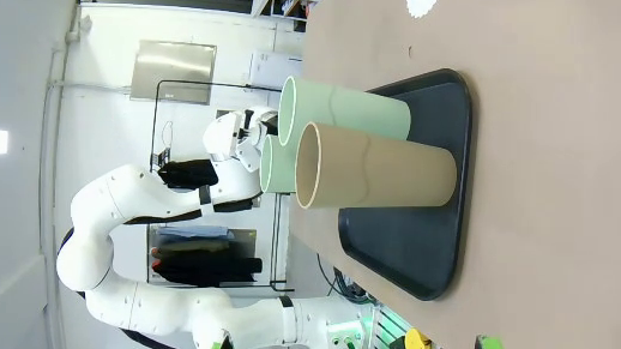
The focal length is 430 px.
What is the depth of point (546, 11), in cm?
32.2
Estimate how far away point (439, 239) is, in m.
0.482
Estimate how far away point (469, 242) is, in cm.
43.4
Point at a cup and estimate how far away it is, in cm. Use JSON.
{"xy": [348, 168], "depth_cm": 39.6}
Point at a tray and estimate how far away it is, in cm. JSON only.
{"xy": [407, 244], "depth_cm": 55.1}
